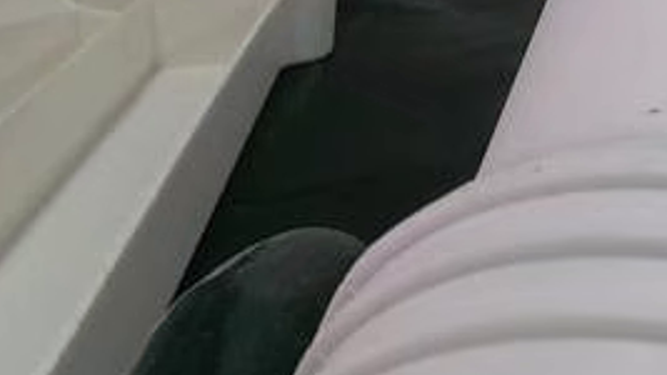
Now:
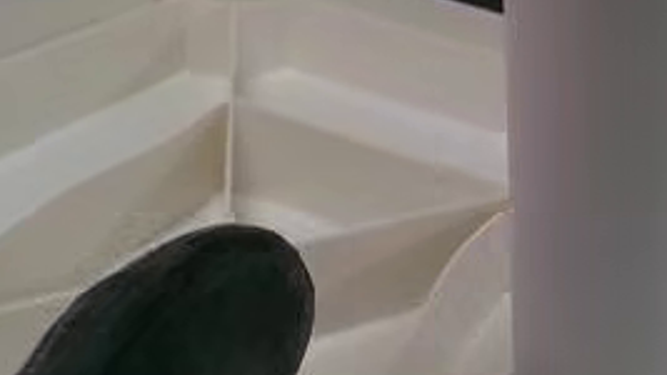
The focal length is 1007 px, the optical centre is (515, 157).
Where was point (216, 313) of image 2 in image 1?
on the gripper
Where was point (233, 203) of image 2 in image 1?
out of view
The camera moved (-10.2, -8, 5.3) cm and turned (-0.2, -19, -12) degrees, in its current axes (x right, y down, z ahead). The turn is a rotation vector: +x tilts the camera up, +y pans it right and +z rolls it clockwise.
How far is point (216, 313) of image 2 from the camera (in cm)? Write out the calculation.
Match in image 1: it moves with the camera, so can't triangulate
Estimated depth ≈ 8.1 cm
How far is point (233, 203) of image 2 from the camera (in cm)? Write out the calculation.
Match in image 1: out of view, so can't triangulate
Estimated depth ≈ 33.0 cm
